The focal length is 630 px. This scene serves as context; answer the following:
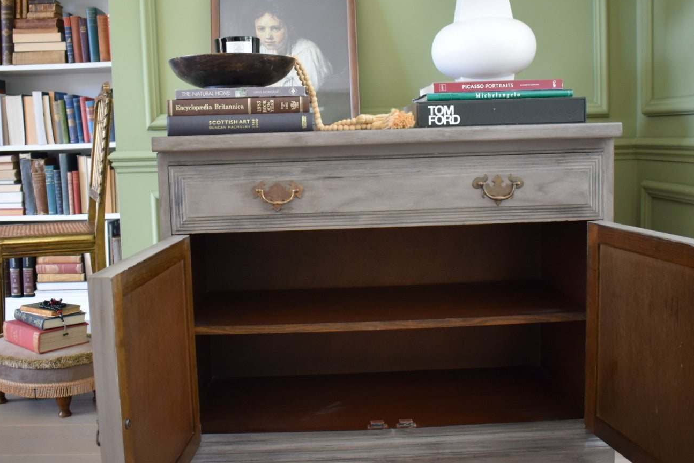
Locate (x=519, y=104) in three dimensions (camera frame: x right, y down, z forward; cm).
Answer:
(33, -24, 122)

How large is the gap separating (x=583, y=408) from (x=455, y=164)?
596 millimetres

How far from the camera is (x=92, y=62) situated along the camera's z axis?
2807 mm

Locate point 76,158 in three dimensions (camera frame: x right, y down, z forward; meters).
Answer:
(-1.27, -0.34, 2.92)

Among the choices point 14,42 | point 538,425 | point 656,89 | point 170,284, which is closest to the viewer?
point 170,284

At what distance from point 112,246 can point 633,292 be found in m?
2.43

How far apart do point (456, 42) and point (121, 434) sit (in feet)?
3.25

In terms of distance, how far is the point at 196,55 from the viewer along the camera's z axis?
3.88 feet

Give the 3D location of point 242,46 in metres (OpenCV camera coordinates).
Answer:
(-0.21, -0.37, 1.26)

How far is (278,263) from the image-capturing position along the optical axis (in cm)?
163

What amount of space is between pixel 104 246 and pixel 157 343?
131 cm

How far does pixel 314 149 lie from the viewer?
118 cm

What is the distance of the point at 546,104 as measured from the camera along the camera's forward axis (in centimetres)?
122

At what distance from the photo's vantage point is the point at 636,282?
105 cm

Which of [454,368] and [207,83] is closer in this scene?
[207,83]

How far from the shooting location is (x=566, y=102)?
1223 millimetres

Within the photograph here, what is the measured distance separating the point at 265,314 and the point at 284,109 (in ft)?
1.44

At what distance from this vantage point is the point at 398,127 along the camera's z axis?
4.06 ft

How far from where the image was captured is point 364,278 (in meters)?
1.64

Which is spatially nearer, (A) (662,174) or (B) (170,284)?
(B) (170,284)

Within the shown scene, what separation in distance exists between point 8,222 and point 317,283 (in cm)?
204

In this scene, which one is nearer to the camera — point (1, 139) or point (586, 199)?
point (586, 199)

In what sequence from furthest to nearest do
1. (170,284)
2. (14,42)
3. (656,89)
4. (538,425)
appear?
1. (14,42)
2. (656,89)
3. (538,425)
4. (170,284)
